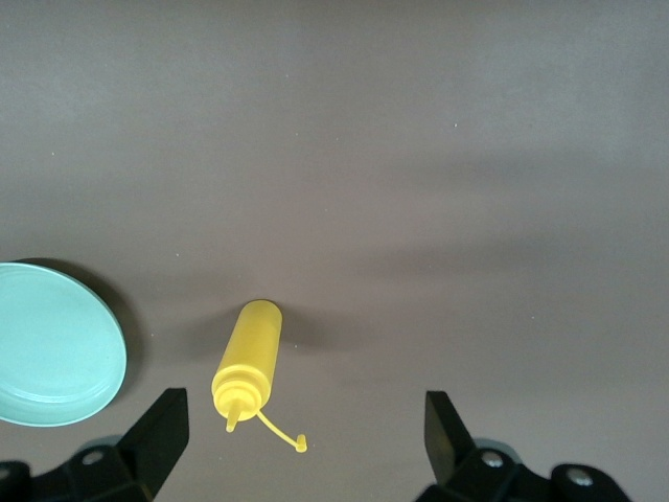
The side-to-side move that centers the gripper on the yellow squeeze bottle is 6 centimetres left.
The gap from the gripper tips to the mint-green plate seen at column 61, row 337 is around 41 centimetres.
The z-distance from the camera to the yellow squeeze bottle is 32 centimetres.
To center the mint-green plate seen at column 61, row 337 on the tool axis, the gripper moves 29 centimetres left and 7 centimetres down.
